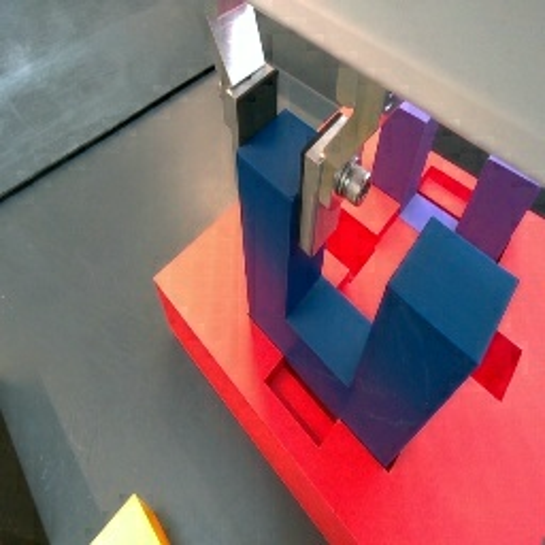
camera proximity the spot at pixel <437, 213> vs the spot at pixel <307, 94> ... The spot at pixel <437, 213>.
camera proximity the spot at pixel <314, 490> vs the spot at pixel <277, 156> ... The spot at pixel <277, 156>.
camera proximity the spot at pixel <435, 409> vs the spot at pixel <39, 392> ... The spot at pixel <435, 409>.
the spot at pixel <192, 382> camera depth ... 250 mm.
